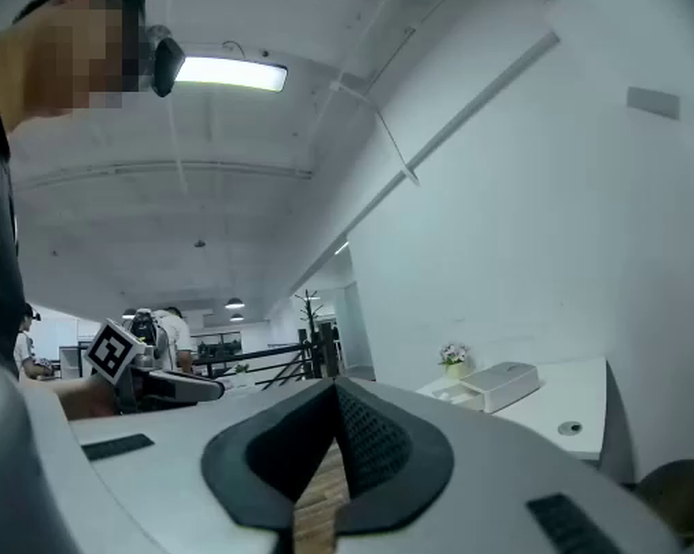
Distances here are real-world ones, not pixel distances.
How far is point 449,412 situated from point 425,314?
4.743 ft

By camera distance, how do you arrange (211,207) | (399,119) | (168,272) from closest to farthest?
(399,119), (211,207), (168,272)

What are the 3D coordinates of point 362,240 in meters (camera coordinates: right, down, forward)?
(0.159, -0.364, 2.046)

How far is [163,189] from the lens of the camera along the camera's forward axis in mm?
2444

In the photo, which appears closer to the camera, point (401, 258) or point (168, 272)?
point (401, 258)

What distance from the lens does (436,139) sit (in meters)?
1.18

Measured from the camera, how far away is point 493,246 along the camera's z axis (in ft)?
3.23

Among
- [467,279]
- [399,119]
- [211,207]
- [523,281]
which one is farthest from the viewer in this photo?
[211,207]

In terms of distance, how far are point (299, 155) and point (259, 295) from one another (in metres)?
4.11

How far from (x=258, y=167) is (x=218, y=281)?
13.898 ft

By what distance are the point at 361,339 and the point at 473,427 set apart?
5.24 meters

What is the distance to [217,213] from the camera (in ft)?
11.16

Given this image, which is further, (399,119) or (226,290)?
(226,290)

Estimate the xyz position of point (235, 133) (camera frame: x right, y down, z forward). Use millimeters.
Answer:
(-1352, -1768, 2033)

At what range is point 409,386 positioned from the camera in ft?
5.00

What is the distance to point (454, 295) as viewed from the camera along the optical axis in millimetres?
1202

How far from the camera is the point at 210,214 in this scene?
336.9cm

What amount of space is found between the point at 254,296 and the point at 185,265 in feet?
6.82

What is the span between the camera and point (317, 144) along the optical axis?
8.025ft

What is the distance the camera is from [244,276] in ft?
18.54

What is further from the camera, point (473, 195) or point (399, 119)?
point (399, 119)

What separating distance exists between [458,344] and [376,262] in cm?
101.8

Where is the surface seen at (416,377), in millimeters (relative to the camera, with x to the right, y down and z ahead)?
(536, 771, 1461)
